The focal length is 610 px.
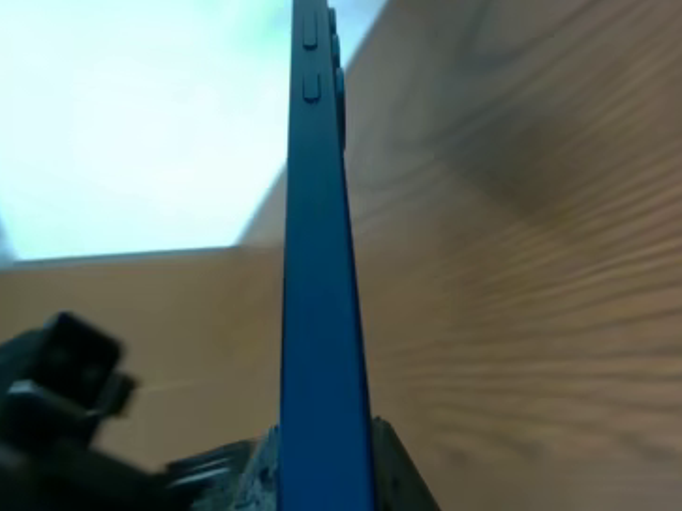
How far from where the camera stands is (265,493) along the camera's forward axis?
75 millimetres

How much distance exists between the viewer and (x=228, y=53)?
0.53 m

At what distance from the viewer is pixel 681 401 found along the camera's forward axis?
272 millimetres

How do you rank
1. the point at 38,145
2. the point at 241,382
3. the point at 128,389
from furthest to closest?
the point at 241,382 → the point at 38,145 → the point at 128,389

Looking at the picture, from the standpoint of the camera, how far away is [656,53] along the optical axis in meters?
0.27

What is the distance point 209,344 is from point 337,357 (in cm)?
96.6

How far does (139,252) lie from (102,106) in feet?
1.54

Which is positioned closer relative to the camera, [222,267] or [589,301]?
[589,301]

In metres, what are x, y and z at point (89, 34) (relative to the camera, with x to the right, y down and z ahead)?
(-0.201, -0.176, 0.474)

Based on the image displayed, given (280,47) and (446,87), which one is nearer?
(446,87)

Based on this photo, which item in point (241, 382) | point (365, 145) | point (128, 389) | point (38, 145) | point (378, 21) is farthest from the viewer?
point (241, 382)

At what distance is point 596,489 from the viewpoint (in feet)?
1.05

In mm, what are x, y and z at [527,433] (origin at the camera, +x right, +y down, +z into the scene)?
(110, 106, 369)

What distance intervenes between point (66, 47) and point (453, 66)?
311 millimetres

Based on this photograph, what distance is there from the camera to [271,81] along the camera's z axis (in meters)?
0.58

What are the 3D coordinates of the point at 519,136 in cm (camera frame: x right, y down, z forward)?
(10.3, -6.9, 35.8)

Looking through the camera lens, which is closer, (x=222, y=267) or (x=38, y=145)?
(x=38, y=145)

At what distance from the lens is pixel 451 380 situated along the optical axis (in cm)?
44.3

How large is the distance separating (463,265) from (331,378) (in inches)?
13.92

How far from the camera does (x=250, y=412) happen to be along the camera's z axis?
3.280 ft

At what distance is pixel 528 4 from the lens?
1.131 ft

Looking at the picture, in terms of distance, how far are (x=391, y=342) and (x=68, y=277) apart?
0.64 m

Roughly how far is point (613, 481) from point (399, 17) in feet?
1.17
